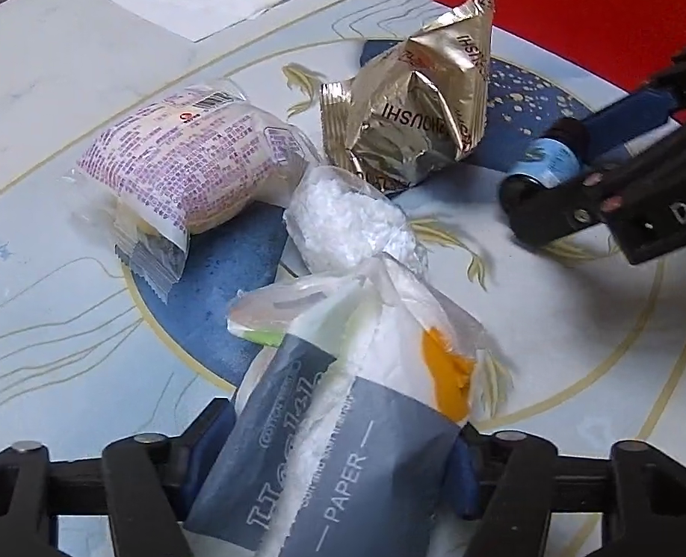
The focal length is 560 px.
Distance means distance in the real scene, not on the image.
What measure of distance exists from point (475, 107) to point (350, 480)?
0.15 m

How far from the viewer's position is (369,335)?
0.12 m

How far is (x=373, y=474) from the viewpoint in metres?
0.10

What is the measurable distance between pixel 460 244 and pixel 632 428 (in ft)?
0.32

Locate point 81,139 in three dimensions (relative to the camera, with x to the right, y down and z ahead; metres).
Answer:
(-0.139, -0.074, 0.269)

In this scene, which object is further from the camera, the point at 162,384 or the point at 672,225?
the point at 162,384

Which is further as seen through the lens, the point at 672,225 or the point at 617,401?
the point at 617,401

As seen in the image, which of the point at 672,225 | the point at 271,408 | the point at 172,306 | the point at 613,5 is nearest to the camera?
the point at 271,408

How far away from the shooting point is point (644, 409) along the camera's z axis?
17.0 cm

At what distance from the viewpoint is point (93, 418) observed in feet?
0.57

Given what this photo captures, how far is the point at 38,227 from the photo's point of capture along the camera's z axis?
0.23 m

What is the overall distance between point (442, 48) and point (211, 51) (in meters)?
0.17

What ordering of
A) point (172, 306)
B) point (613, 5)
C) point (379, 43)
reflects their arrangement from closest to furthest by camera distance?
1. point (172, 306)
2. point (613, 5)
3. point (379, 43)

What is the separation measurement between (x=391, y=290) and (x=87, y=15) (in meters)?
0.39

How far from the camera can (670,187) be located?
0.12m

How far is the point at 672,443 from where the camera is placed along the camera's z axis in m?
0.16

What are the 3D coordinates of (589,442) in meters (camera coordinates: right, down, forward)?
(0.080, 0.053, 0.164)

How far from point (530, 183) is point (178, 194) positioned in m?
0.13

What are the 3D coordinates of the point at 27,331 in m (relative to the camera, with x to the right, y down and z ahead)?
(-0.124, 0.021, 0.195)

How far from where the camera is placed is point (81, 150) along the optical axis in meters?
0.26

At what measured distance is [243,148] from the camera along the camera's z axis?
0.673 feet

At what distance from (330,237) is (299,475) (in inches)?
3.73

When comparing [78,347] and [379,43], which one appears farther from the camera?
[379,43]
